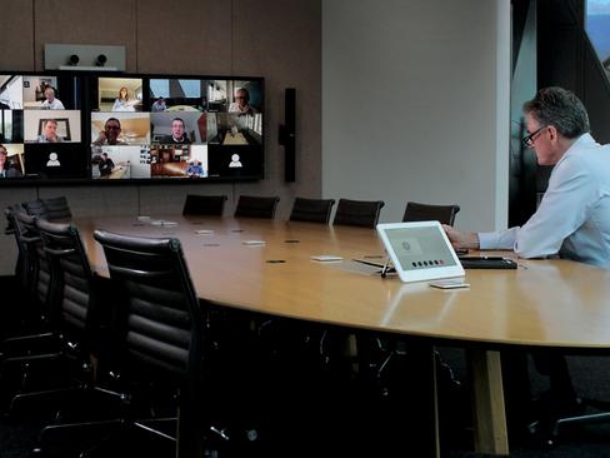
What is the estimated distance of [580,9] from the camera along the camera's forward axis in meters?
9.90

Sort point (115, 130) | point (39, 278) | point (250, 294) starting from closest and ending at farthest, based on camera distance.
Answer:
point (250, 294), point (39, 278), point (115, 130)

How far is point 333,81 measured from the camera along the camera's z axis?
9507mm

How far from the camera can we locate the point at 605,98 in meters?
9.74

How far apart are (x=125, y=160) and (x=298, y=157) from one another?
6.28 feet

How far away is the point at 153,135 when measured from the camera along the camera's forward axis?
8.52 m

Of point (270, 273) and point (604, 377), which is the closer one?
point (270, 273)

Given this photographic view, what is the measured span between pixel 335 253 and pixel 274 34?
5.60m

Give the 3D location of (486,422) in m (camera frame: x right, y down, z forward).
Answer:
(0.66, 0.70, 3.25)

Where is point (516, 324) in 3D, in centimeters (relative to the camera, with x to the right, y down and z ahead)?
(57, 26, 242)

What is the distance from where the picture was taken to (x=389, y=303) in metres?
2.76

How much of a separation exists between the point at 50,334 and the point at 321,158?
16.1 feet

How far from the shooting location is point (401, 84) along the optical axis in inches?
370

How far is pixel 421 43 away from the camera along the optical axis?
9.32 m

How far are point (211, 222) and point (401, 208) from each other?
11.3ft

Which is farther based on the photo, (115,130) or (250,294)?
(115,130)

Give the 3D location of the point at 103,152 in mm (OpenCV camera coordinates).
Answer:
(-1909, -727, 8396)

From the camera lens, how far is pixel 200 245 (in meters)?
4.61

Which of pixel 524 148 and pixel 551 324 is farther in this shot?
pixel 524 148

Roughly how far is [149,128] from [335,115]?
210 cm

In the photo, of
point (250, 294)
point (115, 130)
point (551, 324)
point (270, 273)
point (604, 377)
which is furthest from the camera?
point (115, 130)

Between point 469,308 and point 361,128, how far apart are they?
6949 millimetres

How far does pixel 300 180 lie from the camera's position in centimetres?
949
